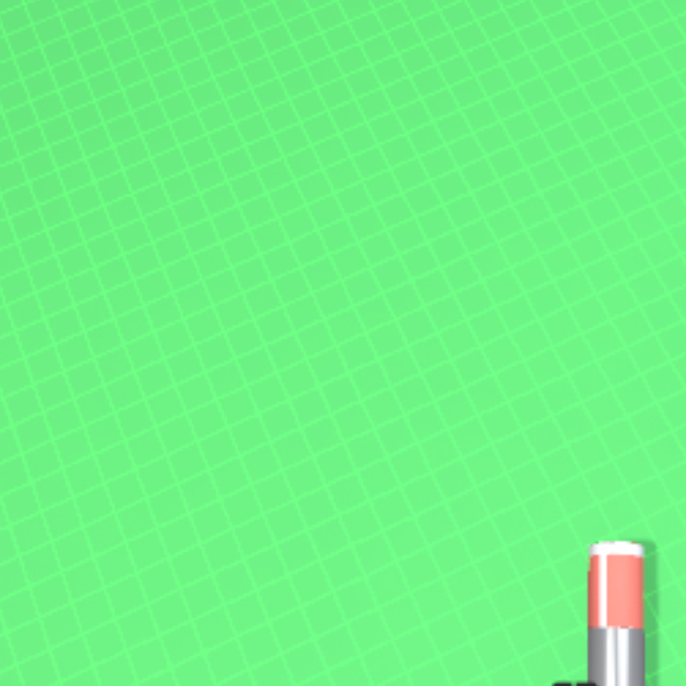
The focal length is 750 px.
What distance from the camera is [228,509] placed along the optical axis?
0.216m

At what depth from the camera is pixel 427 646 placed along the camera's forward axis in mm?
186

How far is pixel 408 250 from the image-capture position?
0.237 m

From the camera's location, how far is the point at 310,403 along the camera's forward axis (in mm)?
223

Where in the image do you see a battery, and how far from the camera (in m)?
(619, 624), 0.163 m

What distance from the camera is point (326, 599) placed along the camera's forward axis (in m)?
0.198

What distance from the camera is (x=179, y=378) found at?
0.236m
